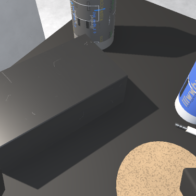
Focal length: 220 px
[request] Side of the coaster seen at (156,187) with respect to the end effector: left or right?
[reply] Pretty sure it's right.
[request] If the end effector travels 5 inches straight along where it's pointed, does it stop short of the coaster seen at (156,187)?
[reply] No.
